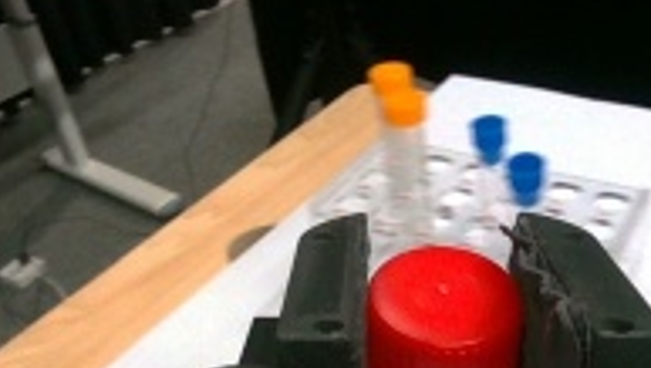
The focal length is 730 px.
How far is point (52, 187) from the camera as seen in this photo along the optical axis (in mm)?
1879

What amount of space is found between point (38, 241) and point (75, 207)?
0.437 ft

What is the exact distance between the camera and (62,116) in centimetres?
180.2

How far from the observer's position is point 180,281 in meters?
0.495

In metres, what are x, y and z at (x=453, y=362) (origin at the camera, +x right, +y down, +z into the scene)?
(0.015, 0.021, 0.083)

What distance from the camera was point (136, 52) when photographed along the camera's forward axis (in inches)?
100.75

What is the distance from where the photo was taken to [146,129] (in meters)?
2.077

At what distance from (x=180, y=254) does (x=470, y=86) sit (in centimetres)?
28.0

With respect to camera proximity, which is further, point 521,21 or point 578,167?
point 521,21

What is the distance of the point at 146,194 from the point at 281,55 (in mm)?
446

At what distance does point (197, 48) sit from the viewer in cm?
252.3

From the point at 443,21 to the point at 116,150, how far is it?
40.17 inches

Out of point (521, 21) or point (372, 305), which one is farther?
point (521, 21)

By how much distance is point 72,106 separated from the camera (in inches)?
89.37

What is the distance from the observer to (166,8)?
2607 mm

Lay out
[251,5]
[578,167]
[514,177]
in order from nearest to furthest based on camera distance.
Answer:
[514,177], [578,167], [251,5]

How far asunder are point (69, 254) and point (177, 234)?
1172 mm

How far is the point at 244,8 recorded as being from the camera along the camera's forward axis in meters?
2.778

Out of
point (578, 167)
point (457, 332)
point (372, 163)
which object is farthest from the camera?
point (578, 167)

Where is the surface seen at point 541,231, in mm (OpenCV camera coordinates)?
(29, 6, 96)

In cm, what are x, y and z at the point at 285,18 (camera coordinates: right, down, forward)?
(-8.1, -34.1, 157.7)

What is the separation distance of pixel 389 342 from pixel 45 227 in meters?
1.767

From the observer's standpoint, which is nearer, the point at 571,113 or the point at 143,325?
the point at 143,325
